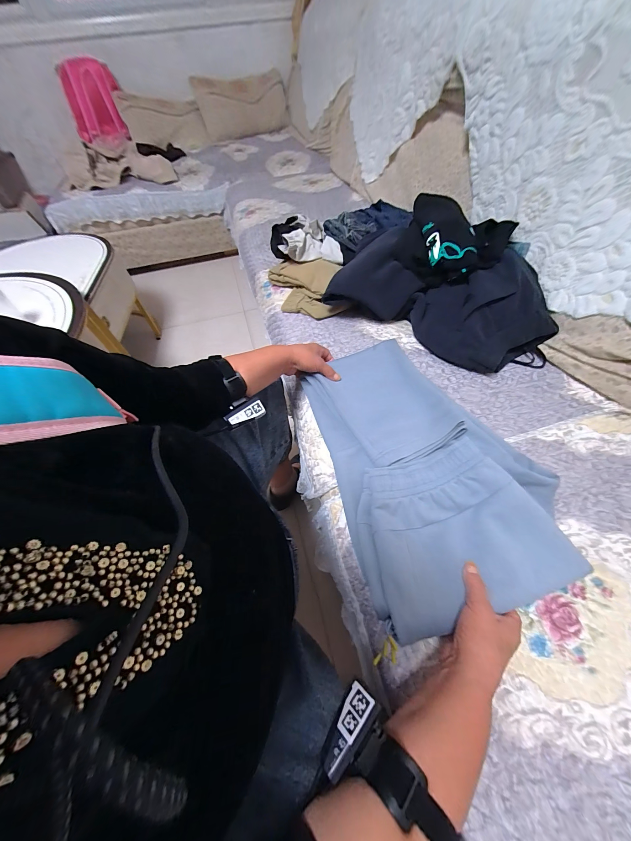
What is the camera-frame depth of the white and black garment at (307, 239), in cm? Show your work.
Opposite edges: (270, 240), (340, 244)
Actual span parallel to the image plane ≈ 19.5 cm
Apparent span = sqrt((340 - 270)^2 + (244 - 240)^2) = 70 px
Focal length ≈ 270 px
Depth = focal length * actual span / apparent span = 270 * 19.5 / 70 = 75.2 cm
